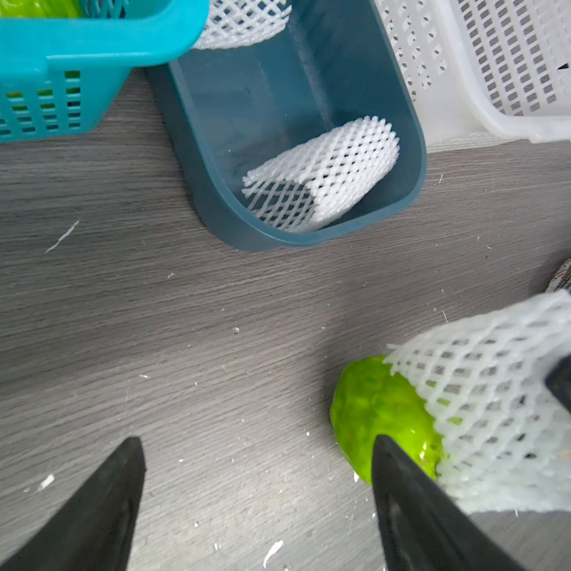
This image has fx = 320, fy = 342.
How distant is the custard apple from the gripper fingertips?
The custard apple is 11 cm away.
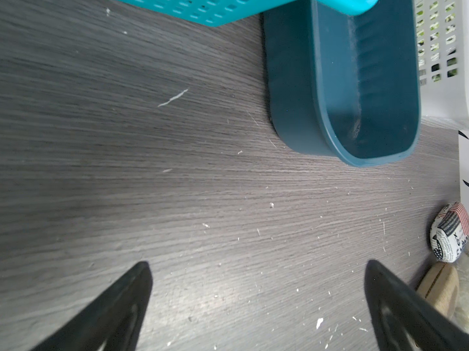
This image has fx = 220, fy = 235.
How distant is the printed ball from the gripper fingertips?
The printed ball is 45 cm away.
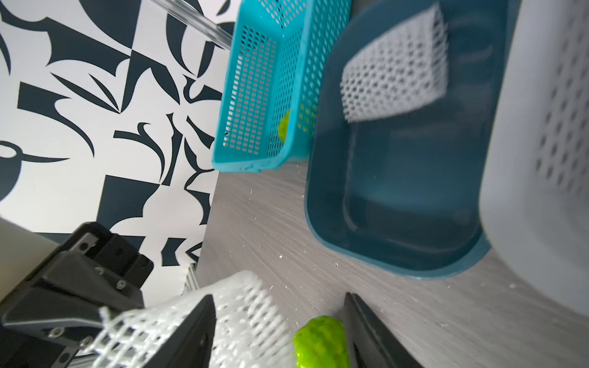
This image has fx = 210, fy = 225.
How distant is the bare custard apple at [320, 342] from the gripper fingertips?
The bare custard apple at [320, 342] is 16 cm away.
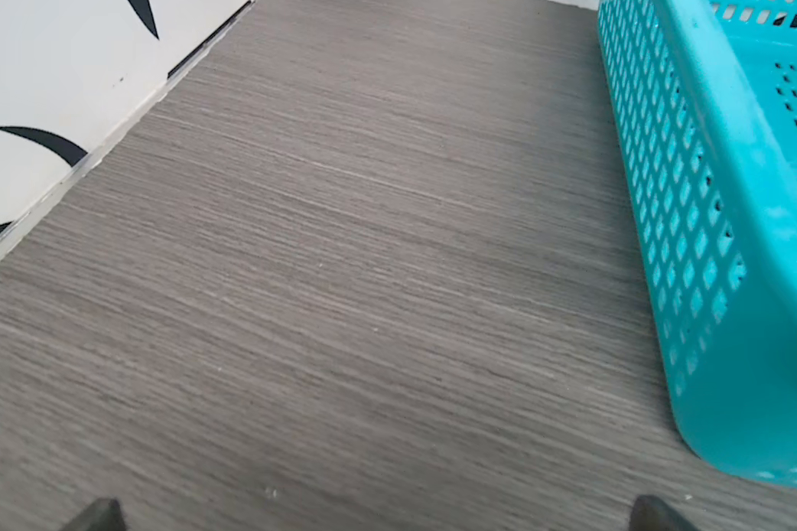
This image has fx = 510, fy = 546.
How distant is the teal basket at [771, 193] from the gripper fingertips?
The teal basket at [771, 193] is 10 cm away.
